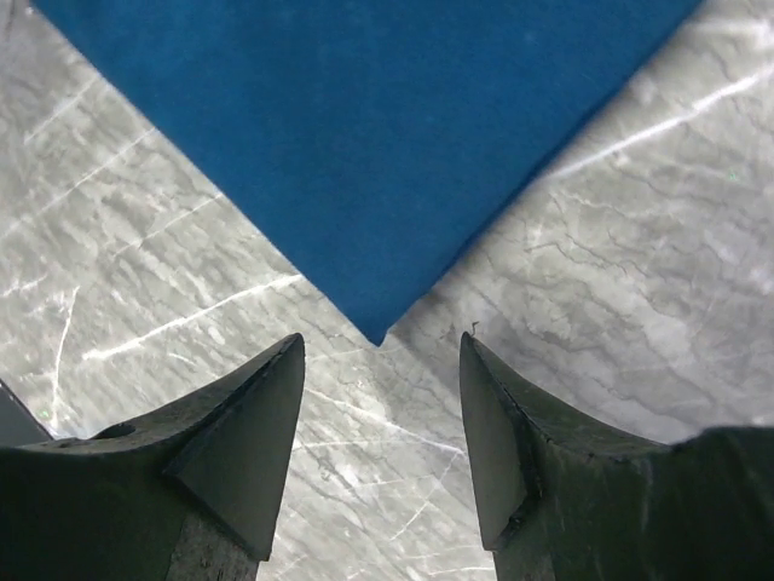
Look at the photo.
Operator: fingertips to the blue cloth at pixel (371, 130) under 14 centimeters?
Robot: Yes.
